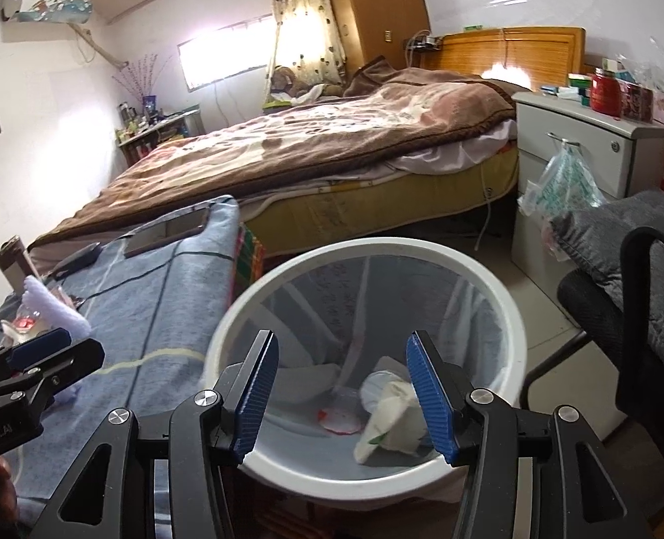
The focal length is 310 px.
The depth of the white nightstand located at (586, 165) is 47.6 cm.
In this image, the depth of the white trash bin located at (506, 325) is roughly 18.9 cm.
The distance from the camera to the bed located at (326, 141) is 91.3 cm.
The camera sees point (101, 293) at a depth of 35.2 cm.
